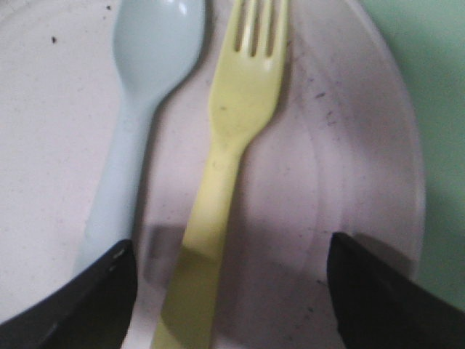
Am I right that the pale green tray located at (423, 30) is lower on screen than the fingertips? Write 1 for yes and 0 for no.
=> 0
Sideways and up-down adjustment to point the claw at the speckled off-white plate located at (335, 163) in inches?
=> 1.4 in to the right, 1.0 in up
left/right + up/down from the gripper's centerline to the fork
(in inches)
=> 0.1 in to the right, 2.1 in up
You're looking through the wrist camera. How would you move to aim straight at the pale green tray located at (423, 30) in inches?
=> 2.7 in to the right, 2.8 in up
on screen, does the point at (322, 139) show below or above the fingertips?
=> above
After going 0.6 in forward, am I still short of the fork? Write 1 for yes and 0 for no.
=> 1
